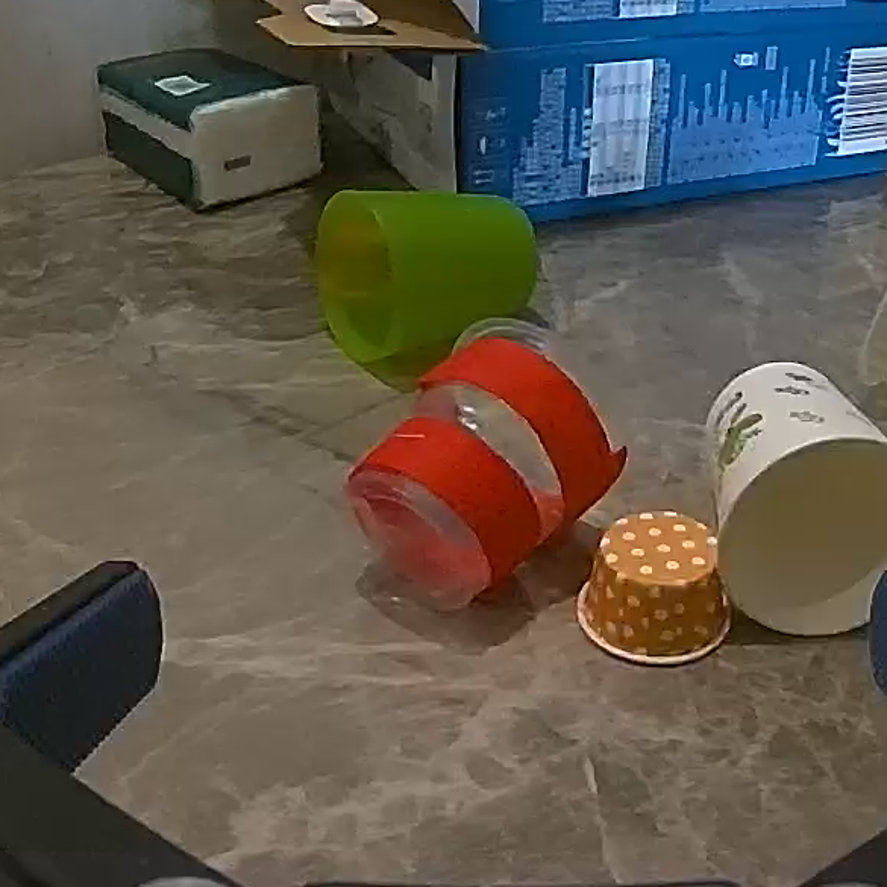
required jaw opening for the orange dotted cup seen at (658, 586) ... 1.8 in.
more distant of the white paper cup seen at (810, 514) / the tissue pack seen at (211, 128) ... The tissue pack.
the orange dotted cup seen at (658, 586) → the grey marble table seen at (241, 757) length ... 5.2 in.
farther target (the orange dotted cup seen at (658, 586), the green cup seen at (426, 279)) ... The green cup.
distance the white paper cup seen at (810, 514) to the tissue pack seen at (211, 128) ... 17.0 in.
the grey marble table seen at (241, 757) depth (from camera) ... 11.8 in.
